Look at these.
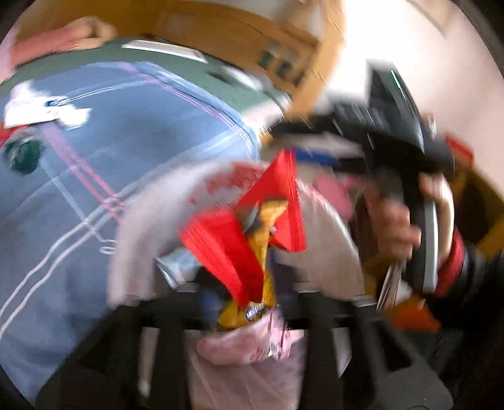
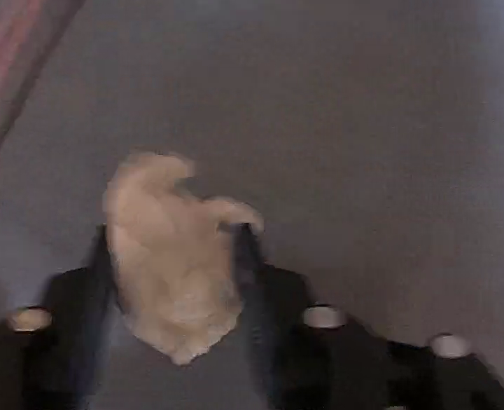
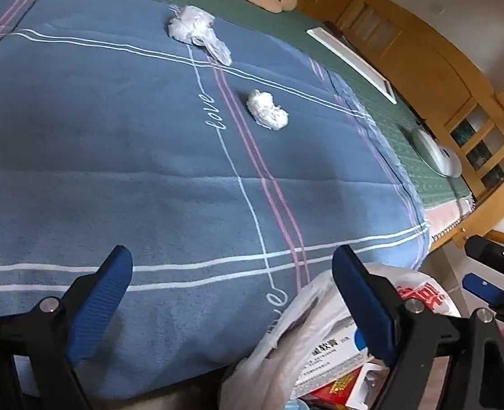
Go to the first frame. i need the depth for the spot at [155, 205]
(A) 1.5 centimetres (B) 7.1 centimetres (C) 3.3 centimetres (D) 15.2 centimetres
(D)
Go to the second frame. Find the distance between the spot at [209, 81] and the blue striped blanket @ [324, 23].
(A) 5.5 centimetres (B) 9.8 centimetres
(A)
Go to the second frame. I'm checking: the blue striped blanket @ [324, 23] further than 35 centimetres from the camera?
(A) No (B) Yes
(A)
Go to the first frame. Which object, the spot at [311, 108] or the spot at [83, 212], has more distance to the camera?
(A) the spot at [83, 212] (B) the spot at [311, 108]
(B)
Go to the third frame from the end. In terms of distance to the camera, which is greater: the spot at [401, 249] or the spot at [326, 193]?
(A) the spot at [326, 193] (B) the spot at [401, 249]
(A)
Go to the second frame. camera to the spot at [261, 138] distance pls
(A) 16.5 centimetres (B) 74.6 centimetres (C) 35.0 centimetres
(A)
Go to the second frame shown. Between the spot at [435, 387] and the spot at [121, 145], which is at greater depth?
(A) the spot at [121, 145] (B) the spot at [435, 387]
(A)
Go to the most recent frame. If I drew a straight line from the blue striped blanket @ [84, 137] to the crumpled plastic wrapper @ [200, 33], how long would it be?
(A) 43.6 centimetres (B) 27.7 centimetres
(B)
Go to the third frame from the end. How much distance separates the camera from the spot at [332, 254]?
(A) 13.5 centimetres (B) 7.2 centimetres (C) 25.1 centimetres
(C)
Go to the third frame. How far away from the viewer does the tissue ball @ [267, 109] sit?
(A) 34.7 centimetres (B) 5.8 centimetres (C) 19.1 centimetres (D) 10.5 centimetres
(A)
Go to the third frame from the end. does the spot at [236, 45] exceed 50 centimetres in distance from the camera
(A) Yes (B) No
(A)
